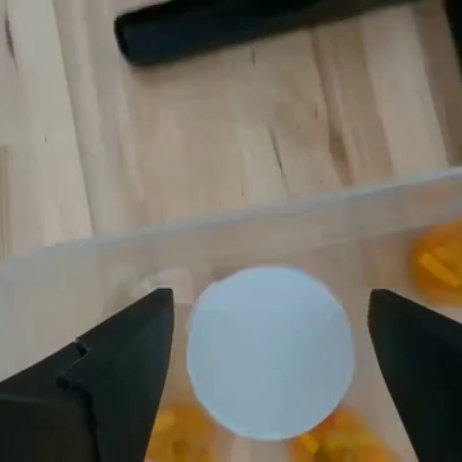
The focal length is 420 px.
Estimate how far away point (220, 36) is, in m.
0.181
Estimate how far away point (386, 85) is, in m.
0.190
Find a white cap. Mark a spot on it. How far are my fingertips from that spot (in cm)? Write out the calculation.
Where the fingertips would meet: at (279, 304), depth ~ 10.9 cm
White cap: at (270, 350), depth ~ 10.7 cm
Forward = object depth - fingertip depth = 10.7 - 10.9 = -0.2 cm
Right of the fingertips ~ -0.3 cm
Down from the fingertips ~ 1.2 cm
Distance = sqrt(forward**2 + right**2 + down**2) = sqrt((-0.2)**2 + (-0.3)**2 + 1.2**2) = 1.3 cm
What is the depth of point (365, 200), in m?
0.184
